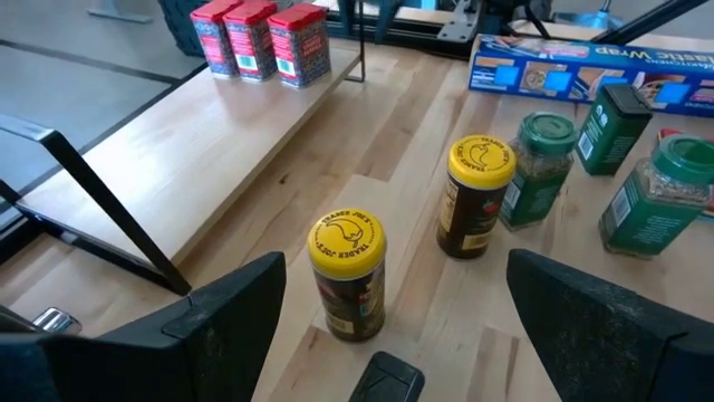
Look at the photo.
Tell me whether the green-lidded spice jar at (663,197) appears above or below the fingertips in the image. Above.
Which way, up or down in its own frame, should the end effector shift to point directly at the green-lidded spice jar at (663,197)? Down.
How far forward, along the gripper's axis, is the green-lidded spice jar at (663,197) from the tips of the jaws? 16.2 centimeters.
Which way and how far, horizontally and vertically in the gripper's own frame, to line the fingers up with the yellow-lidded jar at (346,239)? Left 1.8 centimeters, down 3.9 centimeters.
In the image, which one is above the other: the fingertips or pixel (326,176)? Pixel (326,176).
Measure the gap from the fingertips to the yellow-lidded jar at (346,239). 11.1 centimeters.
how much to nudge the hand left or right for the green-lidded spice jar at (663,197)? Right 22.0 centimeters.
